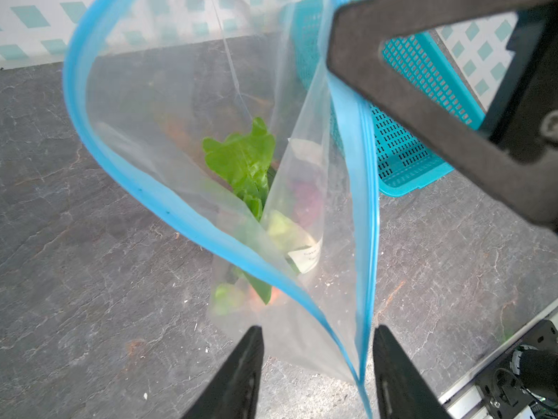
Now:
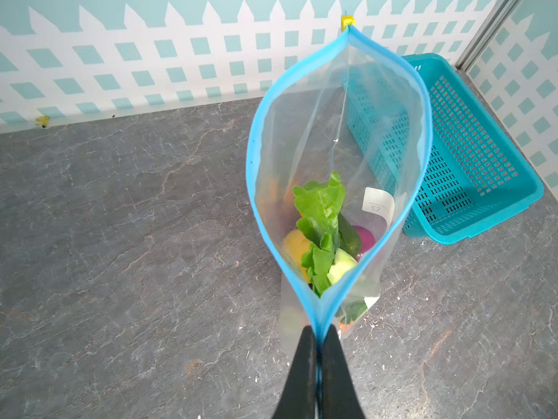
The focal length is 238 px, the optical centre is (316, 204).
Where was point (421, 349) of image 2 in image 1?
[376, 301]
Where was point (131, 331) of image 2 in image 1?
[55, 318]
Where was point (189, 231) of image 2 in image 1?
[117, 203]
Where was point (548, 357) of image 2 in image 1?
[492, 295]
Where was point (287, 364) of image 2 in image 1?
[238, 332]
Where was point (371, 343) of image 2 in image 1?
[326, 301]
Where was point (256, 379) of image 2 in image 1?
[207, 350]
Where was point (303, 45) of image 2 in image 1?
out of view
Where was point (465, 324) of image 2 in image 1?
[418, 273]
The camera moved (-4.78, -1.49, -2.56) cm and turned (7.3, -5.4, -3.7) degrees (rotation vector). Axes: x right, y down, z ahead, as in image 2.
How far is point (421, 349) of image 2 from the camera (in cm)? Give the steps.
Match in image 1: (376, 301)
Lens distortion: small, but non-square pixels can throw off triangulation
Depth by eye ≈ 38.6 cm
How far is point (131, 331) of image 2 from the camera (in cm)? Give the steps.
Match in image 1: (55, 318)
Lens distortion: small, but non-square pixels can throw off triangulation
Depth by eye ≈ 33.9 cm
